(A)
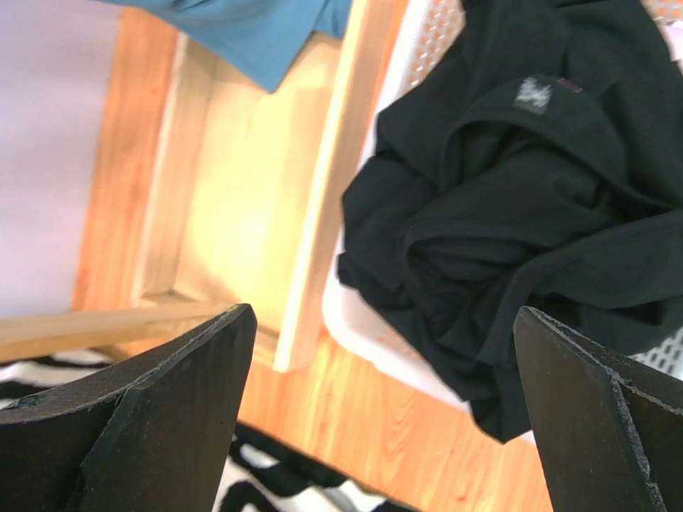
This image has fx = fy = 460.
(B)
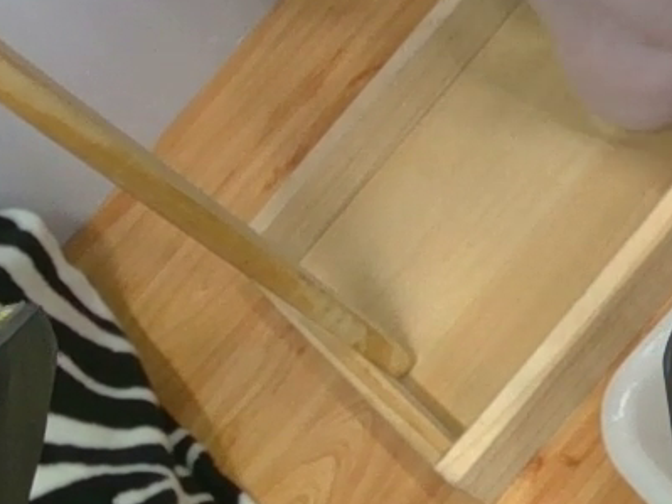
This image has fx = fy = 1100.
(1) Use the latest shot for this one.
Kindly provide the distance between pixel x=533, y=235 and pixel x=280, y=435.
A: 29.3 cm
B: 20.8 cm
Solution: B
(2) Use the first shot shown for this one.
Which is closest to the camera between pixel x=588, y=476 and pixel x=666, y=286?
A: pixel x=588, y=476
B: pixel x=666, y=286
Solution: A
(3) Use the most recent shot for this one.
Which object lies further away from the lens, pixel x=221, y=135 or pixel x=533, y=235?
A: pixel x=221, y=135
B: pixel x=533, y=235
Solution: A
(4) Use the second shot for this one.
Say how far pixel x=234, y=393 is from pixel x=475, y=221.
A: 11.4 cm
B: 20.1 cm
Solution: B
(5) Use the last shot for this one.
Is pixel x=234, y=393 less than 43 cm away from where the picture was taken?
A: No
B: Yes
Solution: A
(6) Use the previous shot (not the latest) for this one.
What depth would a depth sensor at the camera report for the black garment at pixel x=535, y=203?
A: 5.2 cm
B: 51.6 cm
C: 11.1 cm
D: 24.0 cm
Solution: D
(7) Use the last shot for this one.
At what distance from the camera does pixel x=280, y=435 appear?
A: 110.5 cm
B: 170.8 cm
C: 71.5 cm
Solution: C
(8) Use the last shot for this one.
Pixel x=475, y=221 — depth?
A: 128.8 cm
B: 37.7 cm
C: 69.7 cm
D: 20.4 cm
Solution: C
